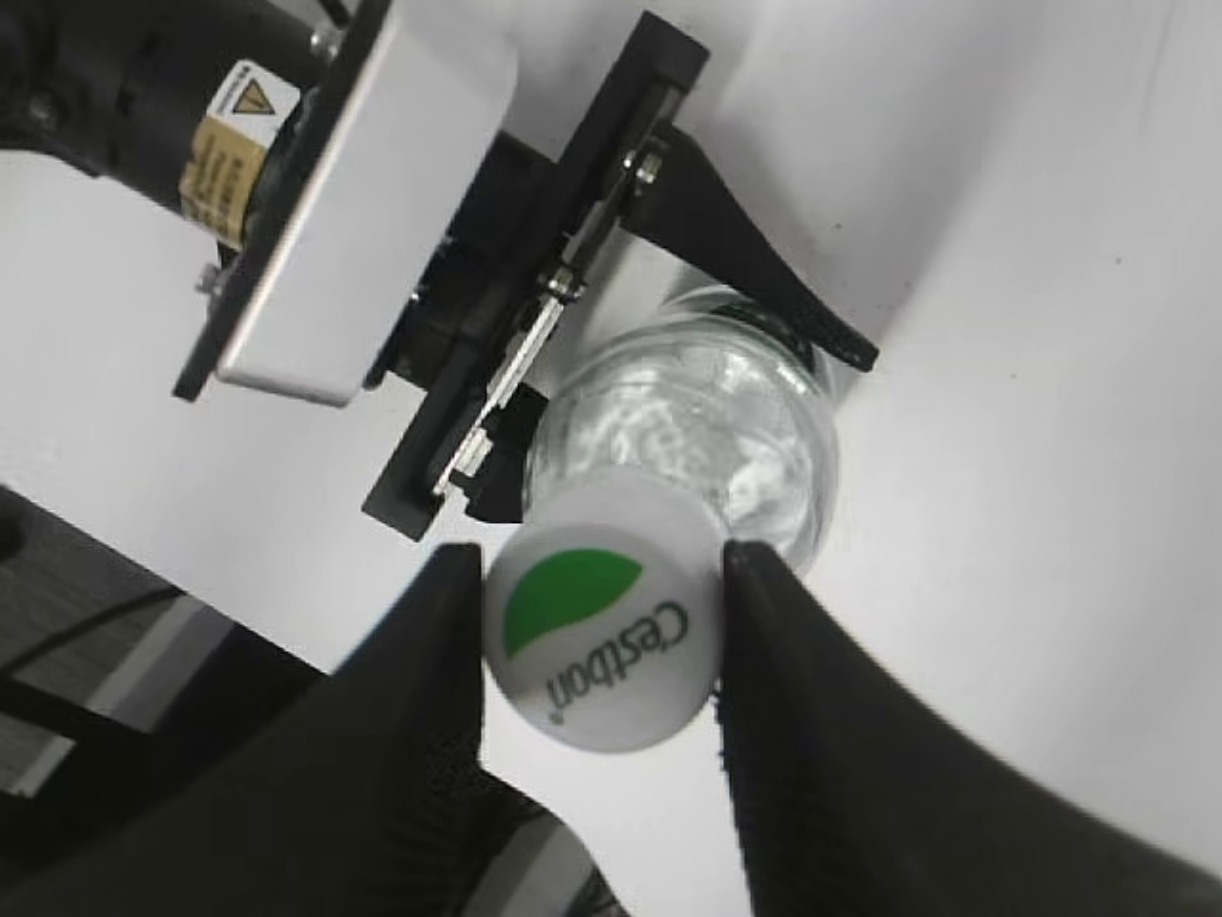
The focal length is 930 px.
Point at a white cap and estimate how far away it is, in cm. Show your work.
Pixel: (604, 625)
Edges: (601, 749), (606, 470)
Span in the image = sqrt((606 - 601)**2 + (749 - 470)**2) = 279 px
Physical span ~ 3.3 cm
Depth = focal length * physical span / span in the image = 930 * 3.3 / 279 = 11.0 cm
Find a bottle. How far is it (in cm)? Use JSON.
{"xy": [690, 438], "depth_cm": 14.7}
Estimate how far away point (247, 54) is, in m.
0.201
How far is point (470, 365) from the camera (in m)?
0.214
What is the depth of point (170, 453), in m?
0.337
